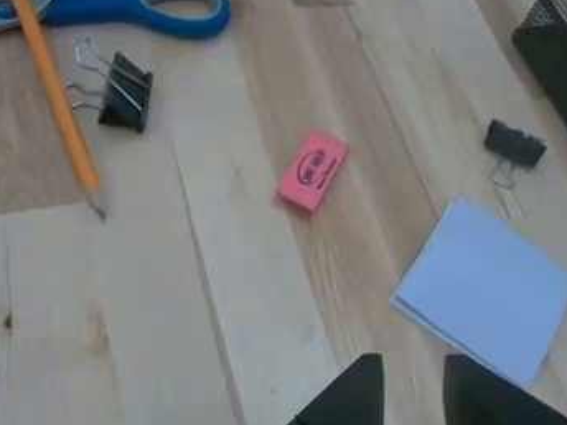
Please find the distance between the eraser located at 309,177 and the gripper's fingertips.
~173 mm

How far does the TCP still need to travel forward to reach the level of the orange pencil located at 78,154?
~146 mm

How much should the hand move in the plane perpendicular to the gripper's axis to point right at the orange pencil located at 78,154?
left 138 mm / up 25 mm

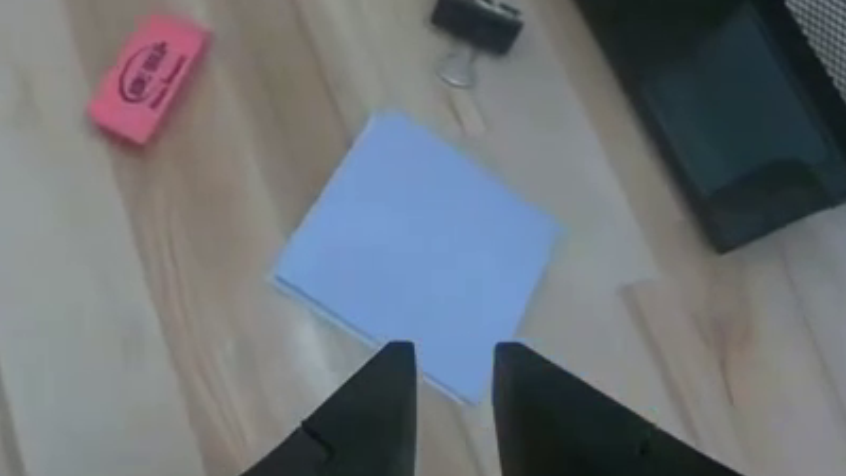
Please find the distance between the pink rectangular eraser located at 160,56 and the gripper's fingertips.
~162 mm

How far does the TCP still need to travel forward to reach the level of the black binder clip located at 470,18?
~176 mm

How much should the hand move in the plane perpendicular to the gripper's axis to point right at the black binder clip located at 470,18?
right 19 mm / up 45 mm

